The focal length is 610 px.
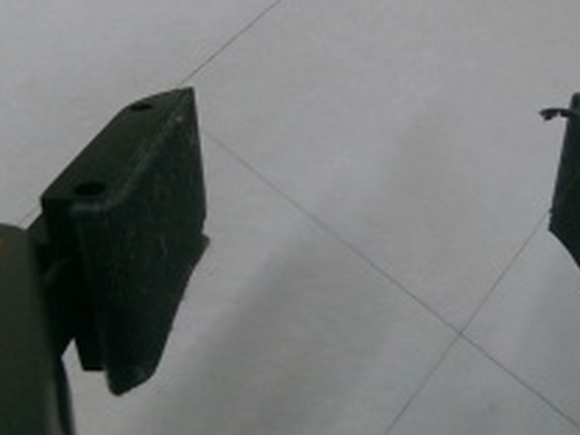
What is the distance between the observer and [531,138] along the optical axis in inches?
5.77

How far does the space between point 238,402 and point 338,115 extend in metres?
0.072

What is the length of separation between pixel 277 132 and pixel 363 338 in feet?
0.181

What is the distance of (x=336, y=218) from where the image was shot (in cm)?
14.1

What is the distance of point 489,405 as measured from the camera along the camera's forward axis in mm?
123

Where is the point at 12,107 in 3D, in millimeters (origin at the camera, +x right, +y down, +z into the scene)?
(-70, -28, 158)

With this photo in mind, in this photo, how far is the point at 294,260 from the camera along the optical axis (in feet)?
0.452

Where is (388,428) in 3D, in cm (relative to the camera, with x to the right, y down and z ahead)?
(2.0, 4.2, 12.2)

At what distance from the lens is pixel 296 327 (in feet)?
0.432

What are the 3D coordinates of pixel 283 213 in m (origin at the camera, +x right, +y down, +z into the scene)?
(-0.001, -0.001, 0.143)

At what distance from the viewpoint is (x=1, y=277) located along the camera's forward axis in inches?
2.87

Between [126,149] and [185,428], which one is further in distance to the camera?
[185,428]

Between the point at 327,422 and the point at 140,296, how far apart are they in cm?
5.7

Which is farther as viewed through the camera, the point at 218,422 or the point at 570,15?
the point at 570,15

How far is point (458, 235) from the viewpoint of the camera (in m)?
0.138

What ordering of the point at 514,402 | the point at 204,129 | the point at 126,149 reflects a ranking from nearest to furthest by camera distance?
the point at 126,149, the point at 514,402, the point at 204,129

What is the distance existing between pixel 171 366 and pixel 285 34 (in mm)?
90

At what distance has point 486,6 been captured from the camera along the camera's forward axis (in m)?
0.163

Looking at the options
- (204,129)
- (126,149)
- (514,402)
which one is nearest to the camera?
(126,149)

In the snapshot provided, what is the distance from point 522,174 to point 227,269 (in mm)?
74

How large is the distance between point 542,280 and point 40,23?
14.6cm

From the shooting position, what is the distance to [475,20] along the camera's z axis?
0.161 m

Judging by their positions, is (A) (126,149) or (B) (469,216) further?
(B) (469,216)
